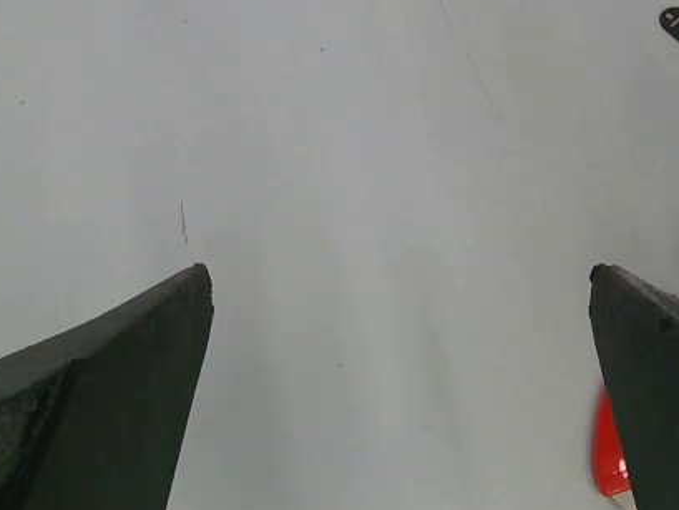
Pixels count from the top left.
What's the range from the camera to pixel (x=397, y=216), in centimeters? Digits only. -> 38.2
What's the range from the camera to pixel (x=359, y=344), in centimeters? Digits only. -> 35.9
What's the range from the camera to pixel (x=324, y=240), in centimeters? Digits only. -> 37.9
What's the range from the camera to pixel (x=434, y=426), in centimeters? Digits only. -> 34.4
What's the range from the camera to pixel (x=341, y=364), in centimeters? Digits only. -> 35.6
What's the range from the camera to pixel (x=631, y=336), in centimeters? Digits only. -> 12.0
